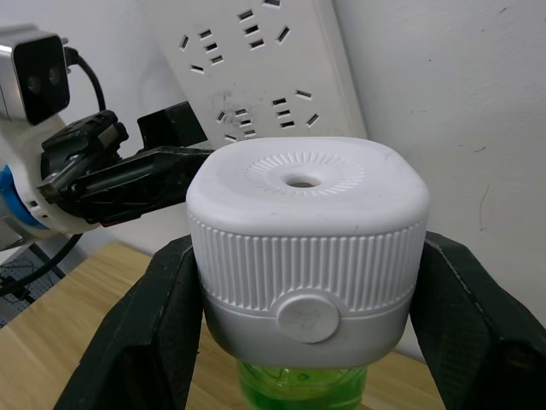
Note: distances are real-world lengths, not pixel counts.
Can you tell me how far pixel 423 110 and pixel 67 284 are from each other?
599 mm

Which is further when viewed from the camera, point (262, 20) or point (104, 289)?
point (104, 289)

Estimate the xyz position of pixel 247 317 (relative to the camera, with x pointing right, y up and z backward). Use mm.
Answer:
(-6, -25, -72)

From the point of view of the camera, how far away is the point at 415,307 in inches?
3.37

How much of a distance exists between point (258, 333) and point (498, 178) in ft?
0.583

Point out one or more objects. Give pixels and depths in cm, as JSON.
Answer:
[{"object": "green liquid bottle", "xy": [301, 381], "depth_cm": 8.5}]

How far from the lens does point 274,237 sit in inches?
2.52

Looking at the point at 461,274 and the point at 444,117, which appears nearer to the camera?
the point at 461,274

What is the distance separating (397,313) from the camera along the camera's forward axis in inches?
2.94

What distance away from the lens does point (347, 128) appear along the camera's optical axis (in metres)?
0.187

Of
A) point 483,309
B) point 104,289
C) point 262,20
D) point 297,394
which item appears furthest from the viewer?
point 104,289

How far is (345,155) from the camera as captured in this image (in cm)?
9.7

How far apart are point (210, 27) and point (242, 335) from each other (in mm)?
154

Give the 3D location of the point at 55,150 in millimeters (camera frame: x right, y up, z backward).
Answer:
(-114, 27, -172)

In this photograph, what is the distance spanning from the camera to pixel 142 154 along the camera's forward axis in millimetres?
165

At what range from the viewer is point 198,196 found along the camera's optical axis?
7.3cm

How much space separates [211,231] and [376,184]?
3.9 cm

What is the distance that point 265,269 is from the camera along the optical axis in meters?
0.067
